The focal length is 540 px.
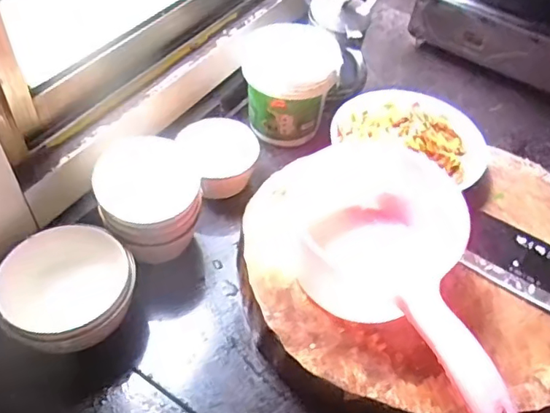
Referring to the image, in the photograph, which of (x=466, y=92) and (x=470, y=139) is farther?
(x=466, y=92)

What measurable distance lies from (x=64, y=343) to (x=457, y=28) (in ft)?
2.501

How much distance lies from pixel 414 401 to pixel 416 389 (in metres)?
0.012

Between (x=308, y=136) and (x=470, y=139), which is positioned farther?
(x=308, y=136)

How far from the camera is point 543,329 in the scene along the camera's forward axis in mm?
540

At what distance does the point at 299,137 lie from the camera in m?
0.771

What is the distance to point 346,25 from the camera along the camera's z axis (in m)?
0.754

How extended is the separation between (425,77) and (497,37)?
0.431 ft

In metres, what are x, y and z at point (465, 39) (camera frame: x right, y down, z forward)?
(0.320, -0.281, 0.901)

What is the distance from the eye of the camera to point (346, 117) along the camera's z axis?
27.03 inches

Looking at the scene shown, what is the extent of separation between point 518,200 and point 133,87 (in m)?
0.497

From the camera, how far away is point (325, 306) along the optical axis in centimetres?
53.6

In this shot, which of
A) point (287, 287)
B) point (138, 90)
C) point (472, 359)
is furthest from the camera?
point (138, 90)

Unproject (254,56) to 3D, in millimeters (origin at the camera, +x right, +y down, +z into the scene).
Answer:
(-28, -207, 739)

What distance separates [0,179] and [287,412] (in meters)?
0.368

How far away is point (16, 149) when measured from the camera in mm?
544

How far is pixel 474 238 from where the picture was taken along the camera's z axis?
600 mm

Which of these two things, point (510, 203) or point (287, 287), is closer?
point (287, 287)

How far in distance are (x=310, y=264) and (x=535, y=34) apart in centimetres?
56.9

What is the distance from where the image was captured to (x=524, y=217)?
637mm

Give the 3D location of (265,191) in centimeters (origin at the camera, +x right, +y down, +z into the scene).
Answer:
(-1.1, -1.7, 62.4)

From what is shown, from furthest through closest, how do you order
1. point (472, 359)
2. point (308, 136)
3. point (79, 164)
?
point (308, 136), point (79, 164), point (472, 359)

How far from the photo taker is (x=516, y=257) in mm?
590
